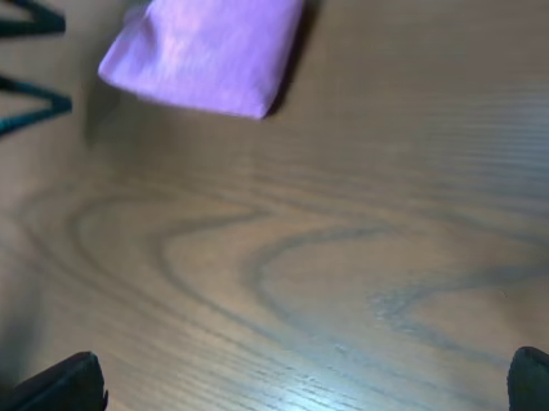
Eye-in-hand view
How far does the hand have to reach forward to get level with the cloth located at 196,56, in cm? 25.7 cm along the approach axis.
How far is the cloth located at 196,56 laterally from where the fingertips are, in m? Looks like 0.076 m left.
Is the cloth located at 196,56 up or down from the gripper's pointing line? It's up.
